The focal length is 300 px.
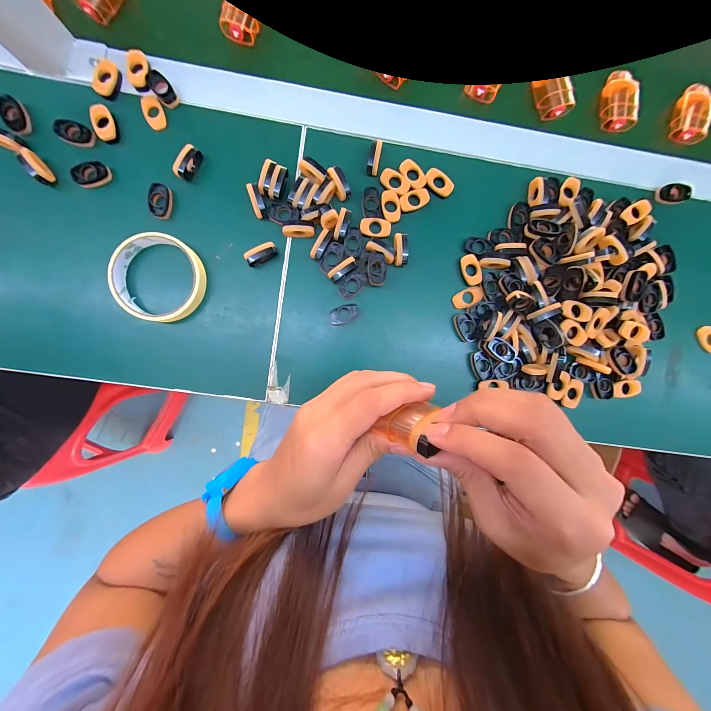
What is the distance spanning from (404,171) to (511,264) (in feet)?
0.498

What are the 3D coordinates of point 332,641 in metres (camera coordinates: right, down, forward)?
(-0.012, 0.150, 0.157)

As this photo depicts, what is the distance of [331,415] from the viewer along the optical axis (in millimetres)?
175

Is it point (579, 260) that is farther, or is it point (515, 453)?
point (579, 260)

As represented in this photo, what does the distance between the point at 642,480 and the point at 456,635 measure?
1.178 m

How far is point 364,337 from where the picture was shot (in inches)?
13.19

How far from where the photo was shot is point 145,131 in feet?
1.008

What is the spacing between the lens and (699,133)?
1.113 feet

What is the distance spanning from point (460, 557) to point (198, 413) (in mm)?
1049

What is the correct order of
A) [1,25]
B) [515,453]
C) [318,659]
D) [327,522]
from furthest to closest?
[1,25] > [327,522] > [318,659] > [515,453]

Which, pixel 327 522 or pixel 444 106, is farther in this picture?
pixel 444 106

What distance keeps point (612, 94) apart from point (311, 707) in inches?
22.87

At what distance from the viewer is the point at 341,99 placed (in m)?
0.329

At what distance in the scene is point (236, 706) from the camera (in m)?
0.132

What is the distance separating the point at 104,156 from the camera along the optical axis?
0.307 metres

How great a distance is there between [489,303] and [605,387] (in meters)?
0.163

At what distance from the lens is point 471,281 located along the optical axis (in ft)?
1.067

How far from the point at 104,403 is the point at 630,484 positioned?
1.535 m

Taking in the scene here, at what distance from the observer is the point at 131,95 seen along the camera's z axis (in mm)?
306

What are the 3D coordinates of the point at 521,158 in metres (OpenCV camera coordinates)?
(0.187, -0.223, 0.338)

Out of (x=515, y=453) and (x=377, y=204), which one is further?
(x=377, y=204)

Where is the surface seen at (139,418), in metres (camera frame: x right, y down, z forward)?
(-0.775, 0.227, 1.072)

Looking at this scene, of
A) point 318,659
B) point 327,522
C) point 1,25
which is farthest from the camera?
point 1,25
